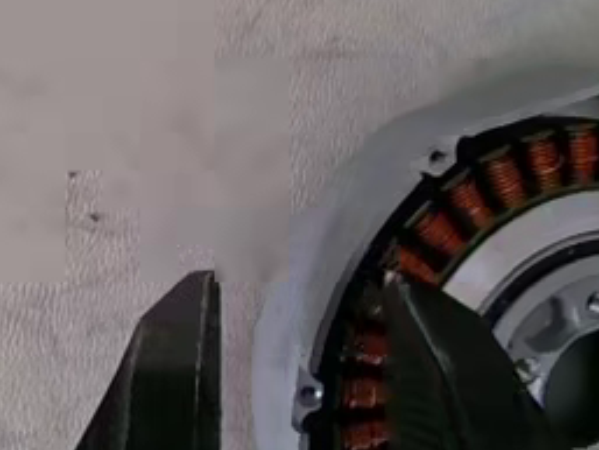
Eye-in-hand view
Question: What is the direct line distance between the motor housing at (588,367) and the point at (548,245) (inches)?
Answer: 0.8

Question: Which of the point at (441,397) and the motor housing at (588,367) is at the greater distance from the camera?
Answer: motor housing at (588,367)

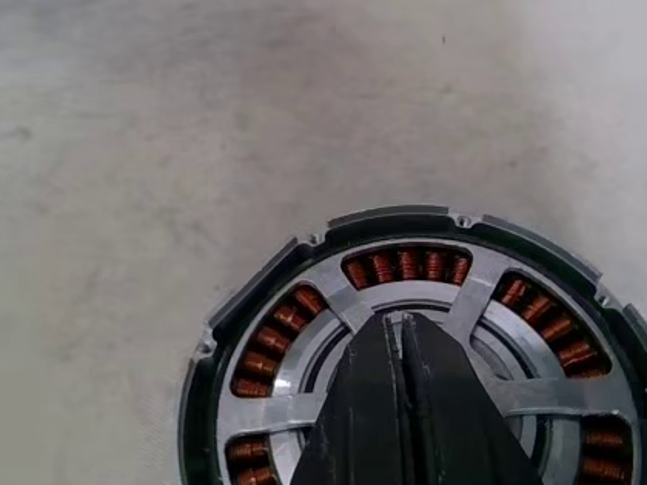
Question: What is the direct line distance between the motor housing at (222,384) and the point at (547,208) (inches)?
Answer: 4.0

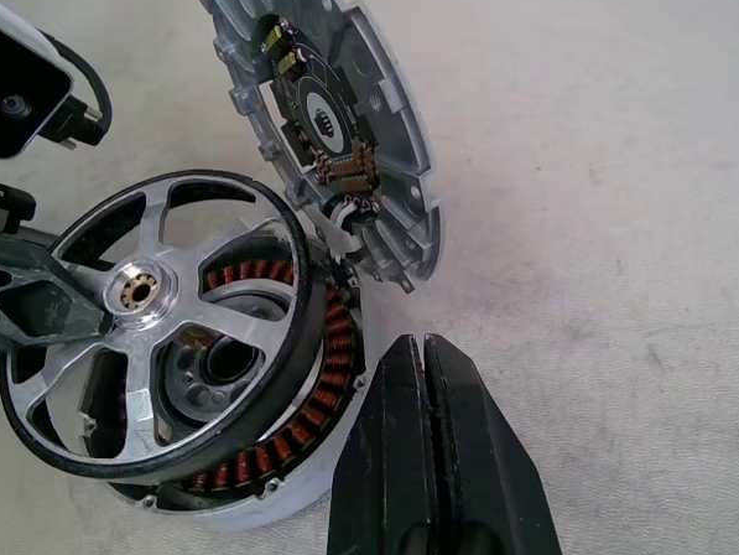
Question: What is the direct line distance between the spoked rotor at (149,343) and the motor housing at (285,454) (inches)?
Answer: 1.6

